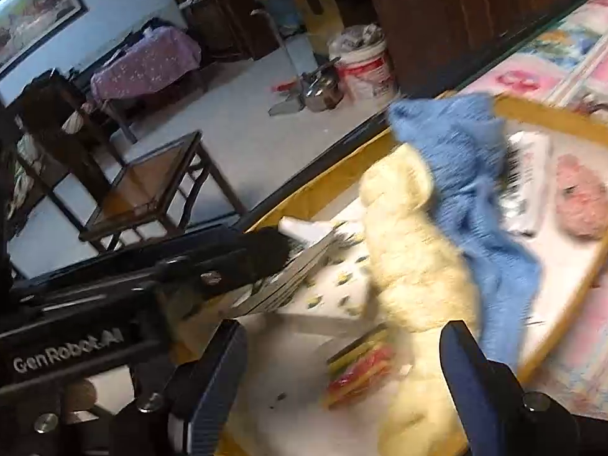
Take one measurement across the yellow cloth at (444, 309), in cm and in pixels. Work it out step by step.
True size ~ 4.5 cm
Edges: (386, 314), (478, 307)
Size in pixels = sqrt((478 - 386)**2 + (314 - 307)**2) = 92 px
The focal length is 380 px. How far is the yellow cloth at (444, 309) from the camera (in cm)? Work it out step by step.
Depth = focal length * true size / size in pixels = 380 * 4.5 / 92 = 18.6 cm
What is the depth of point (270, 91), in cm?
263.8
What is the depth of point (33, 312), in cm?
7.4
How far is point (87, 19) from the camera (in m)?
3.243
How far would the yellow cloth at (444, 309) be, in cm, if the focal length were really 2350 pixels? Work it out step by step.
Depth = focal length * true size / size in pixels = 2350 * 4.5 / 92 = 114.9 cm
